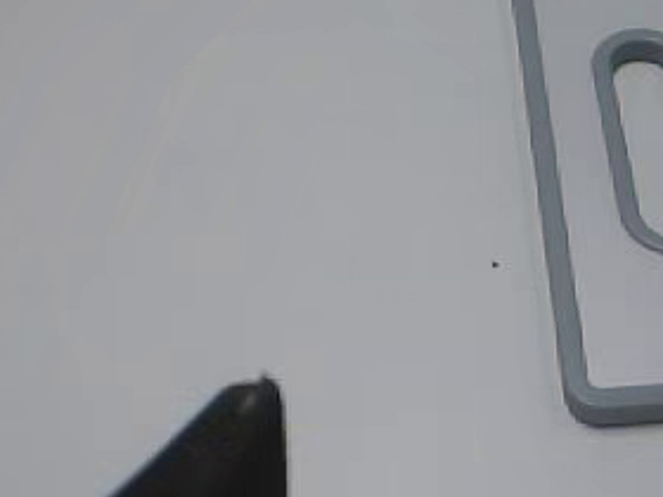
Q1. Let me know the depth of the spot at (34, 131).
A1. I'd say 0.481 metres.

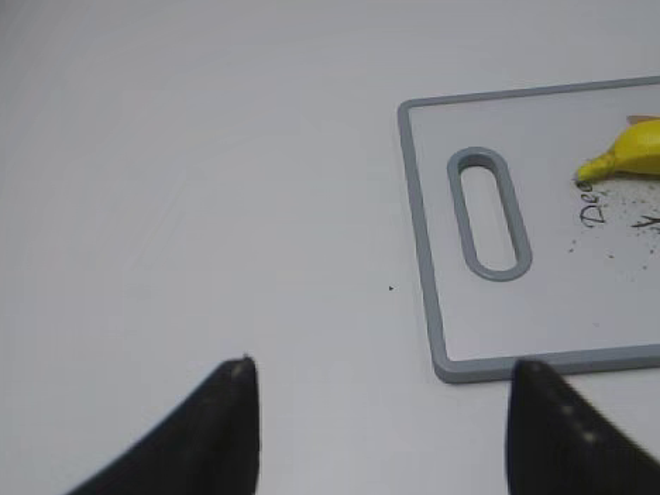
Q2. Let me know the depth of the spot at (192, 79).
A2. I'd say 0.560 metres.

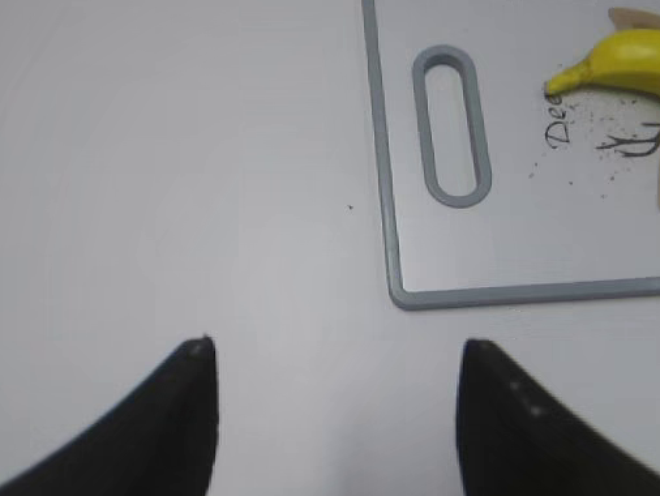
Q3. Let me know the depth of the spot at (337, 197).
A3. I'd say 0.391 metres.

